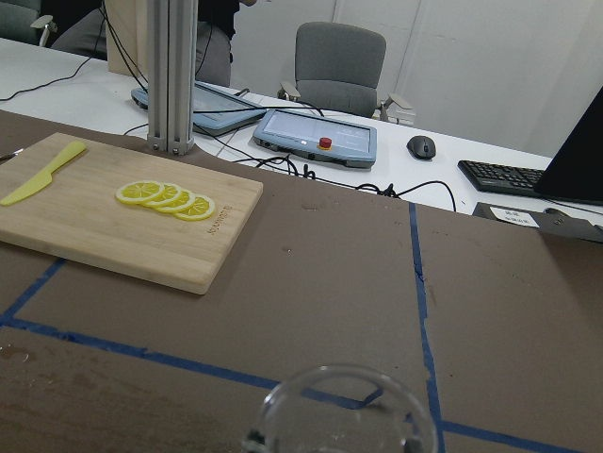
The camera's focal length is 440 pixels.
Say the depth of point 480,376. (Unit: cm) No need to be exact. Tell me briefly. Point 480,376 sits about 43 centimeters away.
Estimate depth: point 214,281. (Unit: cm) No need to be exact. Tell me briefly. 48 centimeters or so.
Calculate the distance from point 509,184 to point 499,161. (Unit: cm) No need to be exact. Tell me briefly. Looks like 19 centimeters.
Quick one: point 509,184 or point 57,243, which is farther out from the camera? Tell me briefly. Point 509,184 is deeper.
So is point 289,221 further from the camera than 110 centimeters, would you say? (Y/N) N.
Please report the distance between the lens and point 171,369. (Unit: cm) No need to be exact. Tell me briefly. Estimated at 38 centimeters.
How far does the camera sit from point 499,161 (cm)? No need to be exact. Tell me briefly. The depth is 122 centimeters.
